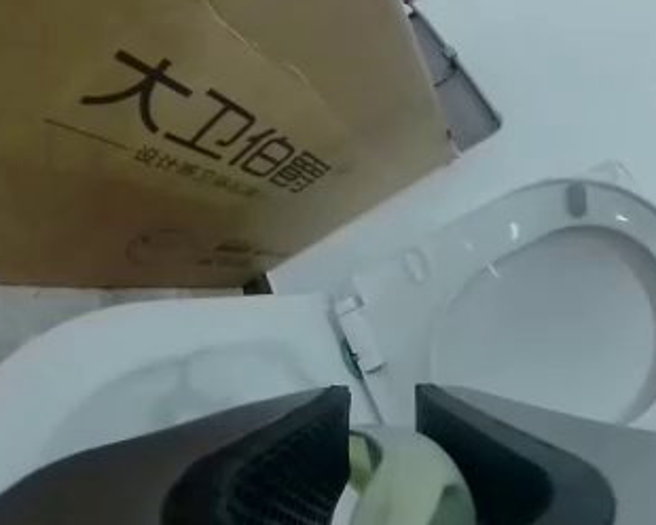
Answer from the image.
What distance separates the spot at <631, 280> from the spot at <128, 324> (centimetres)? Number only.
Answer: 46.7
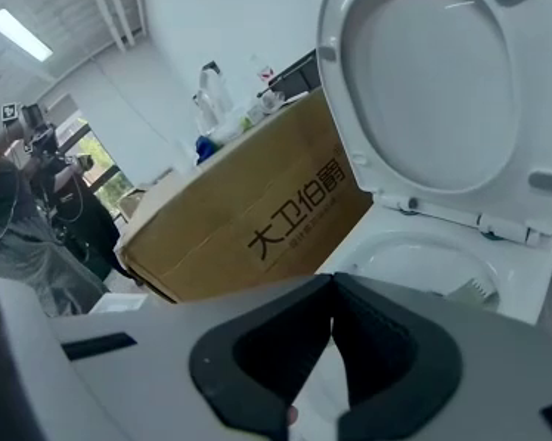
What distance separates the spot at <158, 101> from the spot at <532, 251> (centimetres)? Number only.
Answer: 371.4
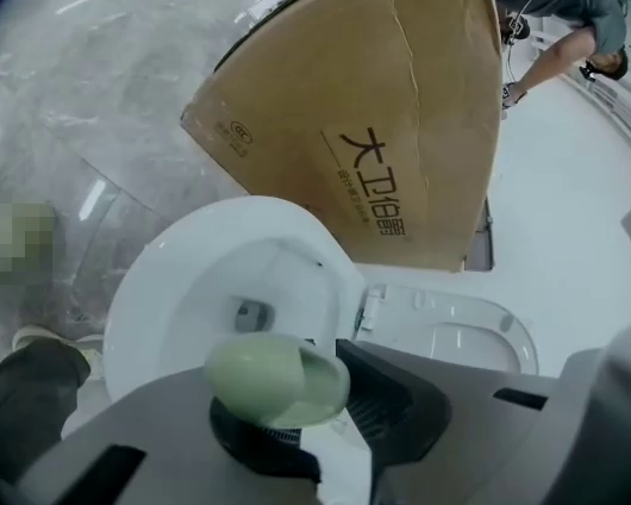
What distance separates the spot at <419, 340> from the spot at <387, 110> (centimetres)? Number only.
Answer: 42.0
